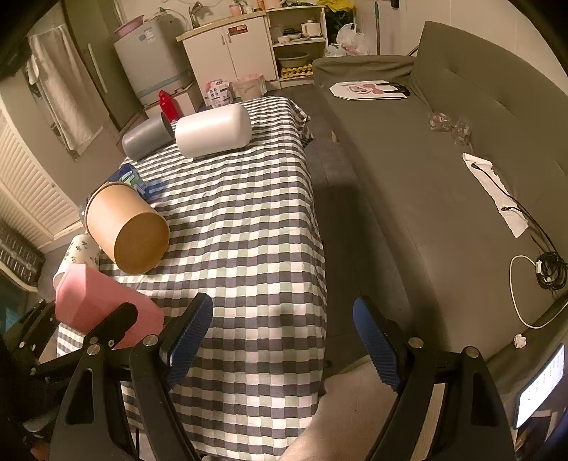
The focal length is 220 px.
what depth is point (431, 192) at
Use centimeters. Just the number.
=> 45.6
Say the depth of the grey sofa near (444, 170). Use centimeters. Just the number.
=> 48.3
